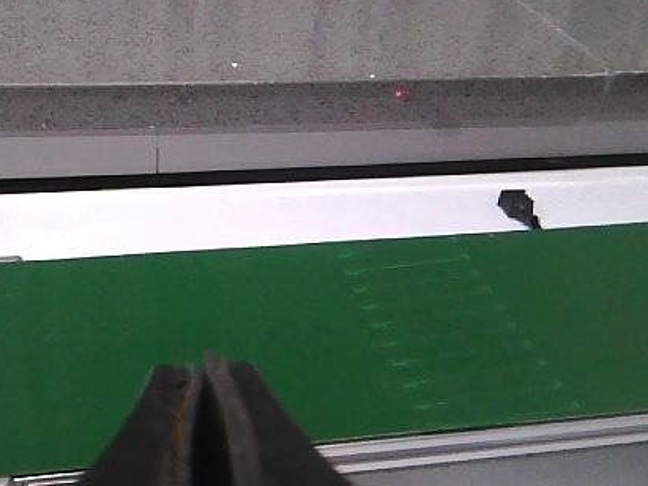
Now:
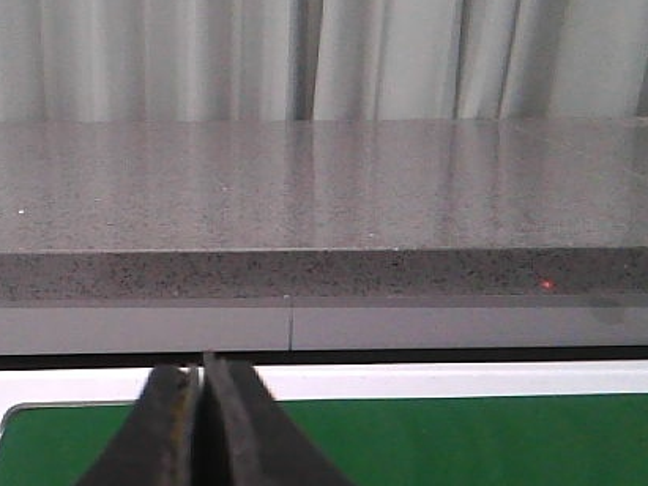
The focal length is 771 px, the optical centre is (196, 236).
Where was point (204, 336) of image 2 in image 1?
[72, 164]
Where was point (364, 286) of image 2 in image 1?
[226, 116]
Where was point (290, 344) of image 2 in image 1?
[157, 168]
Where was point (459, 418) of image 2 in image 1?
[289, 265]
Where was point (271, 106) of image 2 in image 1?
out of view
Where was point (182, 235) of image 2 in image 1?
[47, 64]
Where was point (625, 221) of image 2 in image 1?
[468, 46]
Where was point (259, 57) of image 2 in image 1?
out of view
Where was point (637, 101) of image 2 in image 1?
out of view
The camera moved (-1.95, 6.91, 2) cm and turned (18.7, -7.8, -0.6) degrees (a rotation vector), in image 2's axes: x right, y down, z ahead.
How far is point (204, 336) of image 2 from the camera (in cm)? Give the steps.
In image 1: (72, 164)
Lens distortion: small
Without the rotation = (72, 164) rotated by (-18.7, 7.8, 0.6) degrees = (177, 418)
Parallax in y = 418 - 336 = 82 px
Pixels from centre = 418 - 236 = 182 px
Depth = (focal length × move down - pixels from centre × move ahead) / parallax = (771 × 6.91 - 182 × 2) / 82 = (5327.61 - 364) / 82 = 4963.61 / 82 = 60.5 cm
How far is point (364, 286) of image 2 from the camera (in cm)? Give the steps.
In image 1: (226, 116)
Lens distortion: small
Without the rotation = (226, 116) rotated by (-18.7, 7.8, 0.6) degrees = (333, 371)
Parallax in y = 371 - 286 = 85 px
Pixels from centre = 371 - 236 = 135 px
Depth = (focal length × move down - pixels from centre × move ahead) / parallax = (771 × 6.91 - 135 × 2) / 85 = (5327.61 - 270) / 85 = 5057.61 / 85 = 59.5 cm
